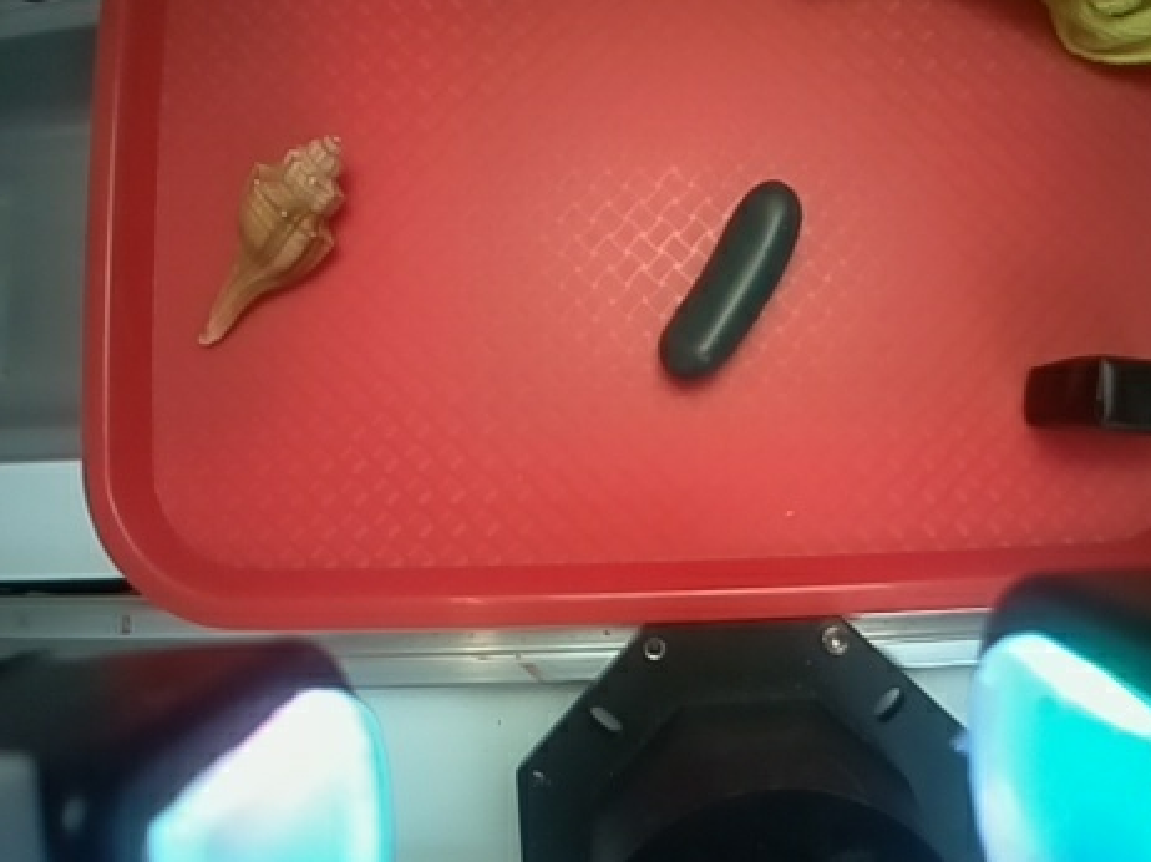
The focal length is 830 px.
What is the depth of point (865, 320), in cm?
28.7
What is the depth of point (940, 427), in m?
0.285
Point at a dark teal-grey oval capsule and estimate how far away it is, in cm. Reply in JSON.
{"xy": [731, 282], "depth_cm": 26.7}
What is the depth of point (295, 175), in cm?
27.0
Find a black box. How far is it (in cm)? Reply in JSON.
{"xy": [1129, 394], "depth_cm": 24.2}
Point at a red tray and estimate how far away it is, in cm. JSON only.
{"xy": [656, 559], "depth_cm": 28.0}
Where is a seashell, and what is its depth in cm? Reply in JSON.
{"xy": [277, 227], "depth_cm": 27.2}
